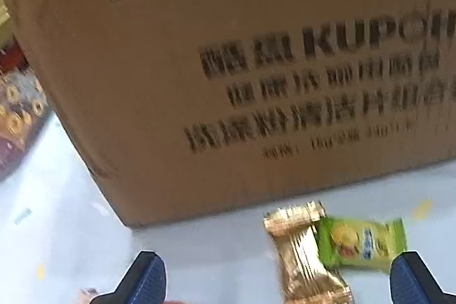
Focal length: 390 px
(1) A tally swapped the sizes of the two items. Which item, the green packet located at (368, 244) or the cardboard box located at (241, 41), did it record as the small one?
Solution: The cardboard box
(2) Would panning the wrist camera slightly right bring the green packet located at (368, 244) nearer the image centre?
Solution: Yes
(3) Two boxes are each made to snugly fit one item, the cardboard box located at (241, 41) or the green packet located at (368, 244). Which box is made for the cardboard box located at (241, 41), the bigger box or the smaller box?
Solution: The bigger box
